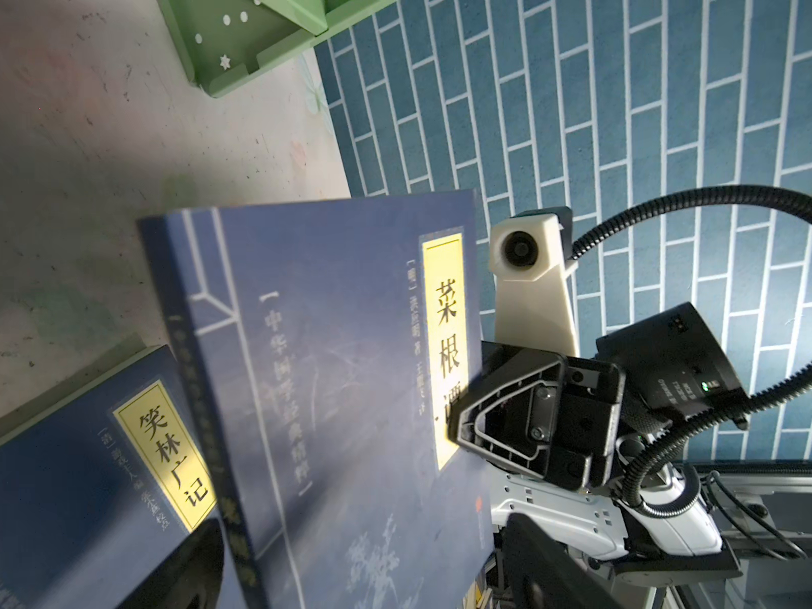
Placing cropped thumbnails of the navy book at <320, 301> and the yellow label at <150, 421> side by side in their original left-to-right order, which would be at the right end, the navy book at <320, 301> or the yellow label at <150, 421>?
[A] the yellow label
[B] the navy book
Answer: B
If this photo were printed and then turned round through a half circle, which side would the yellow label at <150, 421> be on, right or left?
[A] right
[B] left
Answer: A
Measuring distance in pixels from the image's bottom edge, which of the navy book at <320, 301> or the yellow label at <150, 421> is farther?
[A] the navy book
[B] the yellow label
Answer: A
